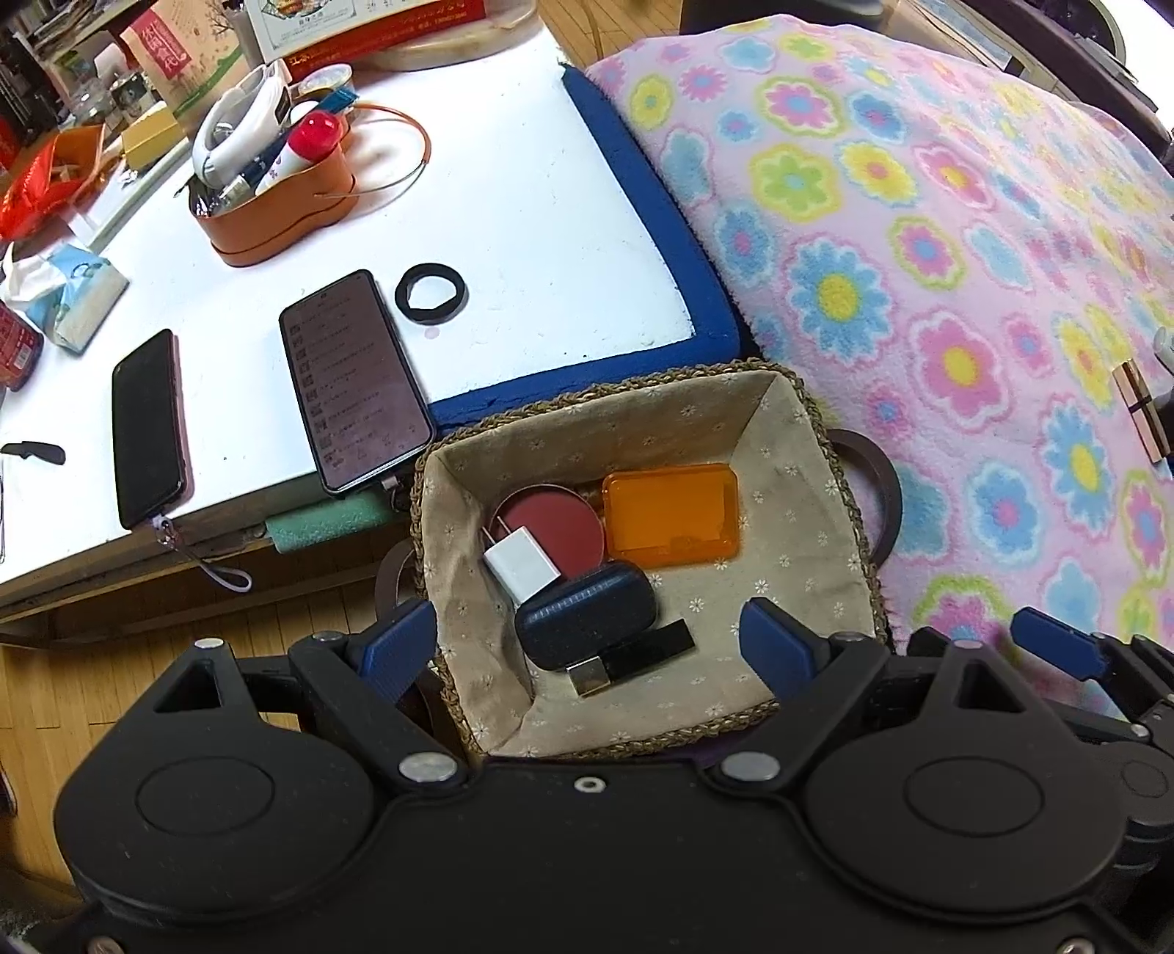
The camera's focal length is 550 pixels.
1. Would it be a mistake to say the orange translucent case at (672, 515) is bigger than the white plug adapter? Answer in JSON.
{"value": "no"}
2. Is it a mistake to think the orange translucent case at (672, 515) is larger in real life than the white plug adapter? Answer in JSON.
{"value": "no"}
